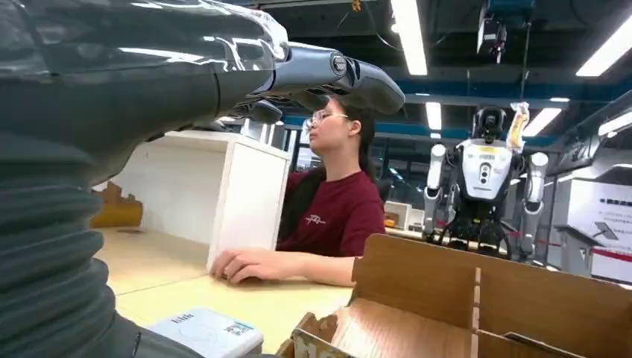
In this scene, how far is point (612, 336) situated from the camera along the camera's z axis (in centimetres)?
20.6

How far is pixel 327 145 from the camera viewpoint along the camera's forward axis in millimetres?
838

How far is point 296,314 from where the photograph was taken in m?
0.428

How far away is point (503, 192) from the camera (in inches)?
68.31

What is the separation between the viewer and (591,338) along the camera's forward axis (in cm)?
21.0

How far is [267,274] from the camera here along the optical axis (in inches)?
20.31

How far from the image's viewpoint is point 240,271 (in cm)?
50.3
